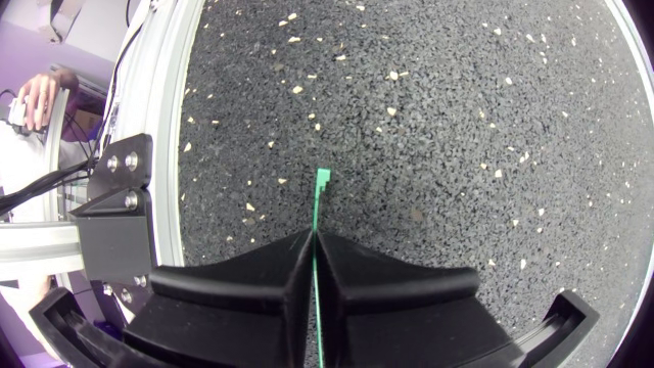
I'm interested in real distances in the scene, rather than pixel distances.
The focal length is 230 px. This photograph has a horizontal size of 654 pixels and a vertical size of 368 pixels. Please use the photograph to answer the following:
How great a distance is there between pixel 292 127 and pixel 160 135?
101mm

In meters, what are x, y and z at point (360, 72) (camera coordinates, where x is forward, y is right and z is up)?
(0.124, 0.025, 0.058)

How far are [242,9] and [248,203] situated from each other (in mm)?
158

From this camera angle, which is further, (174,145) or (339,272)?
(174,145)

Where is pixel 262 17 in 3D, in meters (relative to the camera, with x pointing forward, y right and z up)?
(0.146, -0.042, 0.119)

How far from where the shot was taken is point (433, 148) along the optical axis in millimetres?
111

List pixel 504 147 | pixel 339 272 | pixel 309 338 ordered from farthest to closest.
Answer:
pixel 309 338 → pixel 504 147 → pixel 339 272

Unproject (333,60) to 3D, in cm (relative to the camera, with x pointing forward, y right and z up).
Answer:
(12.9, 1.0, 6.7)

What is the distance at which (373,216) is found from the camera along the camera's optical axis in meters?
0.117

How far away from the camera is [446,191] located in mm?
107

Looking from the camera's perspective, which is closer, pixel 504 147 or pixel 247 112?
pixel 504 147

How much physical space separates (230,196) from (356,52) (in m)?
0.119

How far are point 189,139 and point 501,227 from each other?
0.213 metres

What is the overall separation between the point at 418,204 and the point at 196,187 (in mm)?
143

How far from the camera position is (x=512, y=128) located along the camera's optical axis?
9.7cm

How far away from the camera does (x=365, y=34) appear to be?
124 mm

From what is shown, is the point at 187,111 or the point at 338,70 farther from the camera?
the point at 187,111

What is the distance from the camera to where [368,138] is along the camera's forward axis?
0.395ft

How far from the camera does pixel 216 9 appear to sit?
16.2cm

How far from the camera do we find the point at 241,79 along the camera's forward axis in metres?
0.145

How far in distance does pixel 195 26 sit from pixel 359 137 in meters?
0.185

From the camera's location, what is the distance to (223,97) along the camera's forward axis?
14.8cm

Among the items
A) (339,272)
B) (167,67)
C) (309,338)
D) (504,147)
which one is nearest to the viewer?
(339,272)
